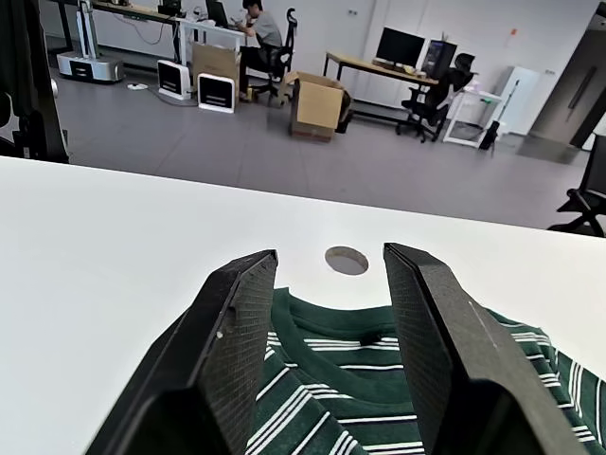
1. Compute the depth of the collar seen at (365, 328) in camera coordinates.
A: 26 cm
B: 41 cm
A: 26 cm
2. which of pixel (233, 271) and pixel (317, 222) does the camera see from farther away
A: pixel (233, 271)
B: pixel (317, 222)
B: pixel (317, 222)
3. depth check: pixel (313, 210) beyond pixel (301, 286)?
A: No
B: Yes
B: Yes
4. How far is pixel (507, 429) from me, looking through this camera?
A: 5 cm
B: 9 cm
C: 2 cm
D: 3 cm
A: 5 cm
